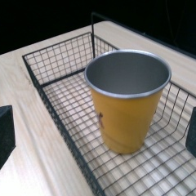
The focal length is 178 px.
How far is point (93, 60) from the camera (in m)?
0.203
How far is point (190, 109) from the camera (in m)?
0.279
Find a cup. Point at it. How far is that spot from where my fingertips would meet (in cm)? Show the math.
Where the fingertips would meet: pixel (96, 108), depth ≈ 11.2 cm
Cup: pixel (127, 98), depth ≈ 15.1 cm
Ahead = object depth − fingertip depth = 15.1 − 11.2 = 3.9 cm
Right of the fingertips ≈ 3.0 cm
Down from the fingertips ≈ -0.6 cm
Straight-line distance = √(ahead² + right² + down²) = √(3.9² + 3.0² + (-0.6)²) = 5.0 cm
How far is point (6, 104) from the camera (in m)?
0.345
